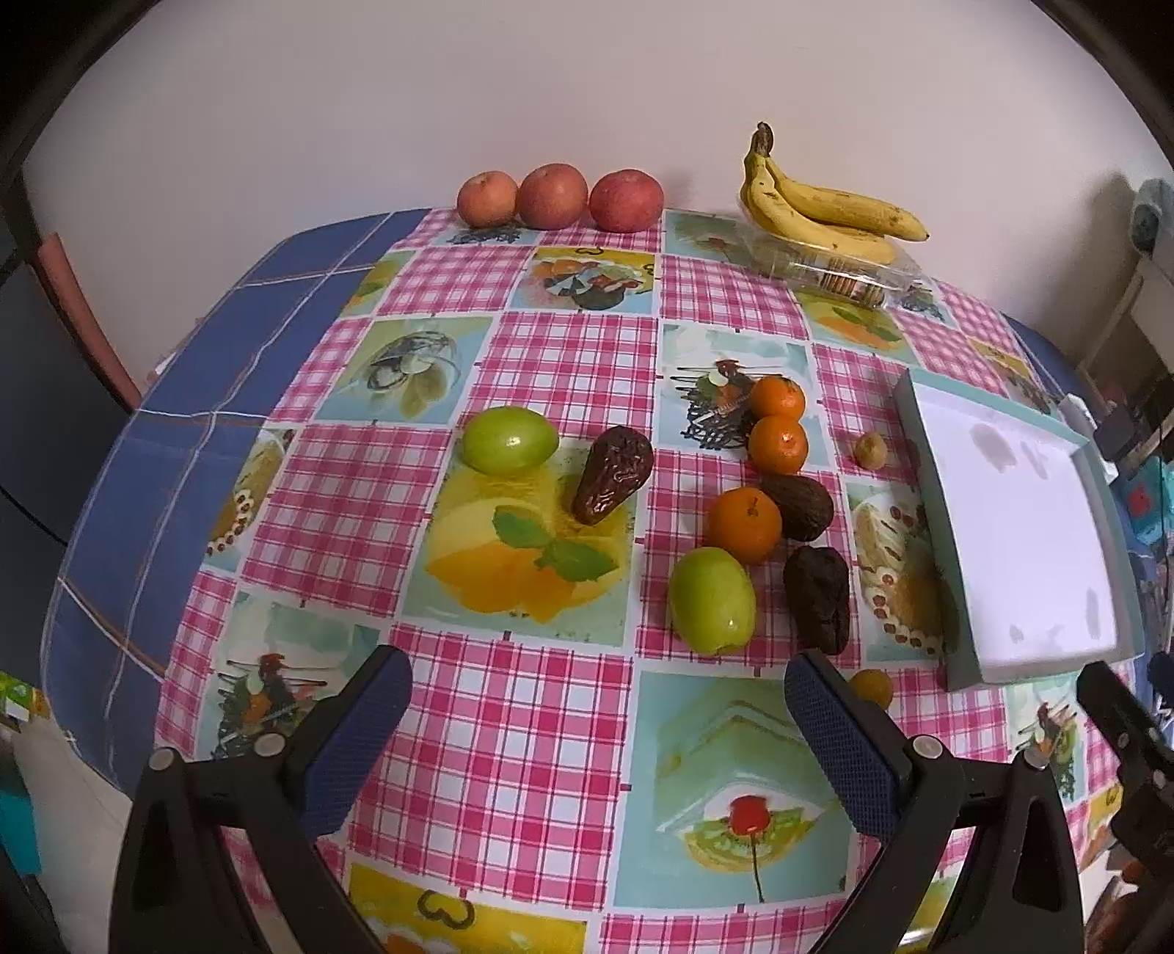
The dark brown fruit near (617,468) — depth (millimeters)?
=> 229 mm
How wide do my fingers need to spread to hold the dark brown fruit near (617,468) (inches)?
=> 1.2 in
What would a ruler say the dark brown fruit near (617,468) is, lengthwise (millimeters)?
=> 51 mm
